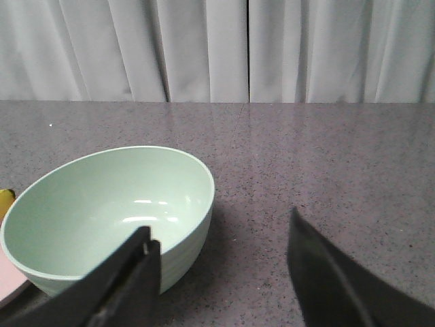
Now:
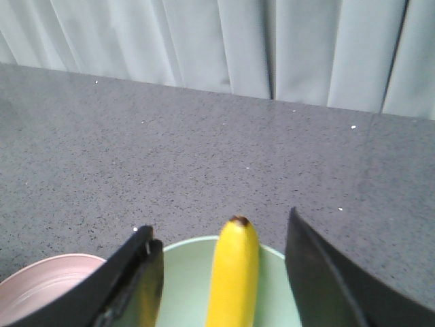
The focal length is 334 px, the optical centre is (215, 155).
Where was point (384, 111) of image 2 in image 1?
[250, 100]
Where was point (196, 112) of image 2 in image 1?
[102, 115]
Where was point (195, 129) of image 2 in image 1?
[102, 125]
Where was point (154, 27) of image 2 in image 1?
[59, 48]
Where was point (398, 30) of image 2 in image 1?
[246, 36]
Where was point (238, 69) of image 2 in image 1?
[136, 77]
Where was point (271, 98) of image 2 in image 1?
[167, 100]
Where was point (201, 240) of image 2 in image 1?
[107, 151]
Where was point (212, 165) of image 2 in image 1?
[118, 144]
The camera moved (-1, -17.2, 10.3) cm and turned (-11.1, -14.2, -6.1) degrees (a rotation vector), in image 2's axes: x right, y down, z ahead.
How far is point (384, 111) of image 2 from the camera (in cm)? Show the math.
In image 1: (250, 100)
Lens distortion: small
Without the rotation = (250, 100) rotated by (11.1, 14.2, 6.1) degrees = (353, 34)
Parallax in y = 34 − 111 = -77 px
Pixels from centre = 34 − 155 = -121 px
Depth = (focal length × move down − pixels from centre × move ahead) / parallax = (334 × (-17.2) − (-121) × 10.3) / (-77) = (-5744.8 − (-1246.3)) / (-77) = -4498.5 / (-77) = 58.4 cm
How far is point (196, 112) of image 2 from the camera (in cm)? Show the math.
In image 1: (102, 115)
Lens distortion: small
Without the rotation = (102, 115) rotated by (11.1, 14.2, 6.1) degrees = (194, 43)
Parallax in y = 43 − 112 = -69 px
Pixels from centre = 43 − 155 = -112 px
Depth = (focal length × move down − pixels from centre × move ahead) / parallax = (334 × (-17.2) − (-112) × 10.3) / (-69) = (-5744.8 − (-1153.6)) / (-69) = -4591.2 / (-69) = 66.5 cm
